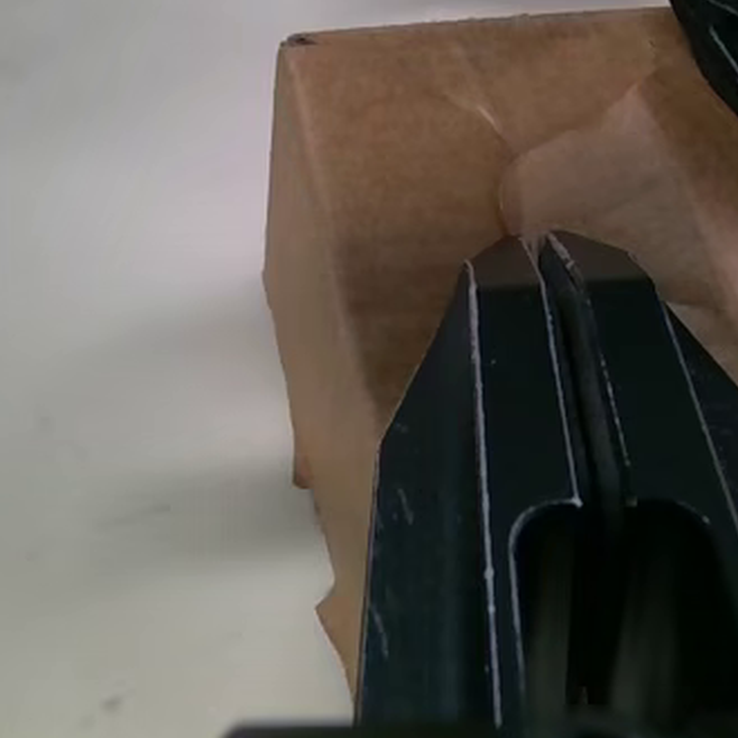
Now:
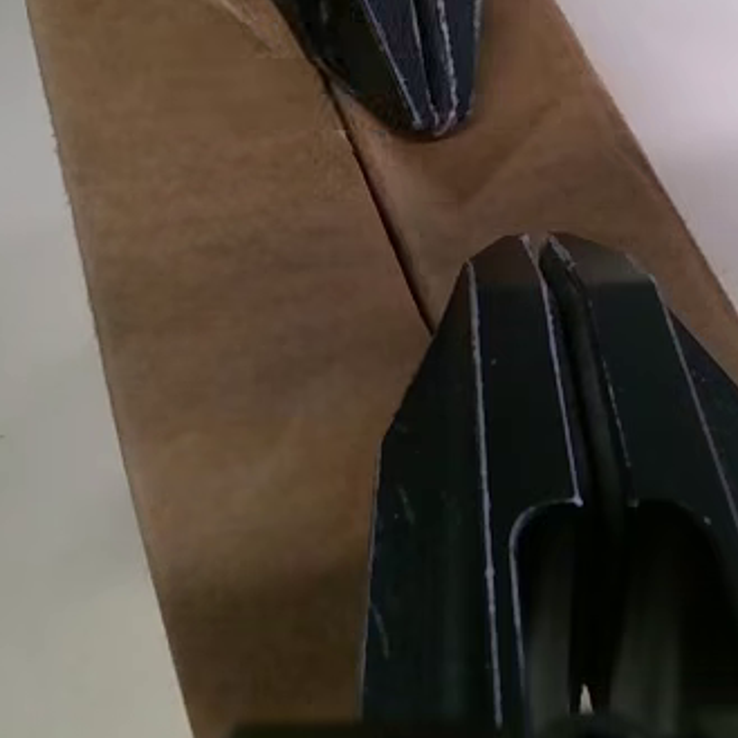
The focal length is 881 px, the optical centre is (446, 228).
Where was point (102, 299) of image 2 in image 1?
[348, 421]
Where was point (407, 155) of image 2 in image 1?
hidden
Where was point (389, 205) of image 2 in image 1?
hidden
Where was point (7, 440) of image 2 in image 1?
[188, 515]
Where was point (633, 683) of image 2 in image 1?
on the gripper
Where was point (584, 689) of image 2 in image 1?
on the gripper
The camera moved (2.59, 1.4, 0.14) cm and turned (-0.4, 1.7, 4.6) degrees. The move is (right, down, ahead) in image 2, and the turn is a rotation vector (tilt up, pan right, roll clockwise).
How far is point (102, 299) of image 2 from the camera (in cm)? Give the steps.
Match in image 1: (348, 421)
Lens distortion: small
Without the rotation = (348, 421) rotated by (0.4, -1.7, -4.6) degrees = (337, 424)
Disparity in x = 337 − 102 = 235 px
Pixels from centre = 337 − 446 = -109 px
Depth = (focal length × move right − pixels from centre × move ahead) ÷ disparity = (881 × 2.59 − (-109) × 0.14) ÷ 235 = (2281.79 − (-15.26)) ÷ 235 = 2297.05 ÷ 235 = 9.8 cm
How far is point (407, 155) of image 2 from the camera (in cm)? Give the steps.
Match in image 1: hidden, so can't triangulate
Estimated depth ≈ 11.0 cm
